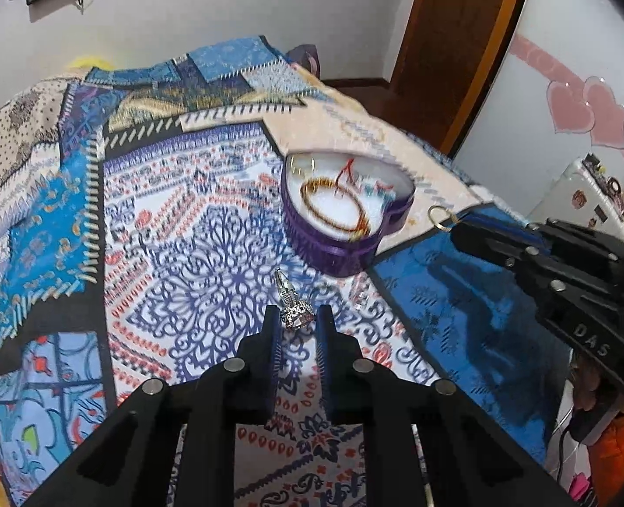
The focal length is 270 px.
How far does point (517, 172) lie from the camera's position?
2.767 feet

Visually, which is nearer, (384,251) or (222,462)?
(222,462)

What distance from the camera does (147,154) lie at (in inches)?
7.89

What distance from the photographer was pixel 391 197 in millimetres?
180

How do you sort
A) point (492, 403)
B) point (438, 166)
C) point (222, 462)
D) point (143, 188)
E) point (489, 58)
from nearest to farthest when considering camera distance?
point (222, 462) < point (492, 403) < point (143, 188) < point (438, 166) < point (489, 58)

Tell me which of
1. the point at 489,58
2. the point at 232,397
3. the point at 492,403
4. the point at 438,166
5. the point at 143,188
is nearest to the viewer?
the point at 232,397

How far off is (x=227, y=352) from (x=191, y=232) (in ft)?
0.298

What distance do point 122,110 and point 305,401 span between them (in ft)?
1.060

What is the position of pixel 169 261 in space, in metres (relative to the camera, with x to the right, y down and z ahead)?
(-0.094, 0.006, 0.160)

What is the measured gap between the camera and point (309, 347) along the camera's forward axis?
144 millimetres

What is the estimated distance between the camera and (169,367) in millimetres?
115

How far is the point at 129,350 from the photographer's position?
11.5 centimetres

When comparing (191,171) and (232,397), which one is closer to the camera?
(232,397)

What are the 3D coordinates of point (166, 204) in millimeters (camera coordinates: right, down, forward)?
(-113, -38, 185)

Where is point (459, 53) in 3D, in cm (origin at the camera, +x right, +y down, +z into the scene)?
(96.3, -126.0, 116.6)

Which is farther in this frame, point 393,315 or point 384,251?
point 384,251

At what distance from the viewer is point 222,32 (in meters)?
0.948

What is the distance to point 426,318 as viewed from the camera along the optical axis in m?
0.156

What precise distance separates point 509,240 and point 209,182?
0.215m

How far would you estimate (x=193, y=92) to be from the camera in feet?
0.835

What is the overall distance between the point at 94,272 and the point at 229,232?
101 millimetres

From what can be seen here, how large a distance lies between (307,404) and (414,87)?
6.997 feet

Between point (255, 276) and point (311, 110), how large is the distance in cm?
23.6
